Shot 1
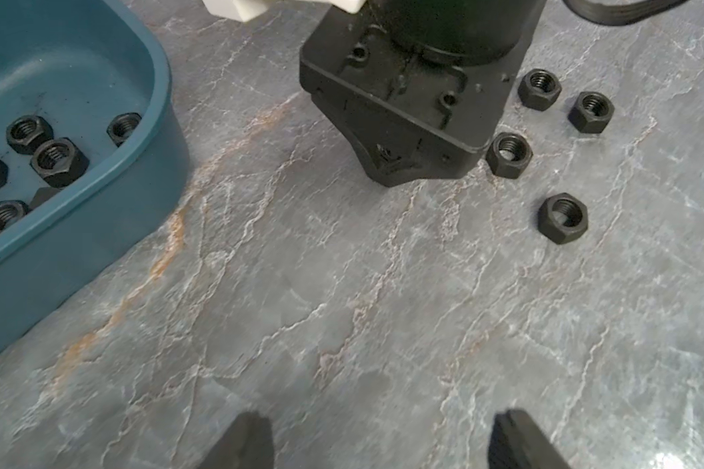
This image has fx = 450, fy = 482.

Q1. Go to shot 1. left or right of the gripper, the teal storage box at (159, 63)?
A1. Left

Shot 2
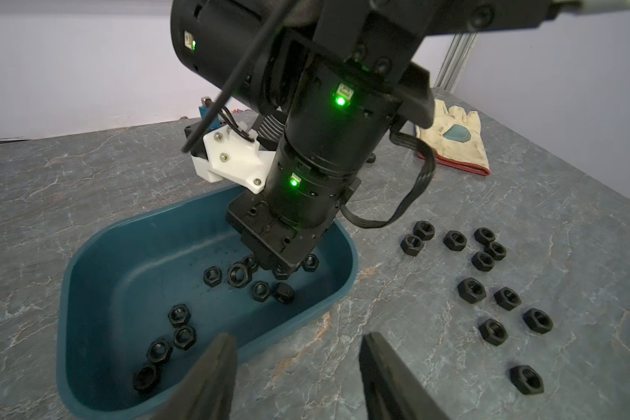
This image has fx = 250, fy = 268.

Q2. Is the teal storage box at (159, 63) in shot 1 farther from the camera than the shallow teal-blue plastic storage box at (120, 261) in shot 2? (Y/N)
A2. N

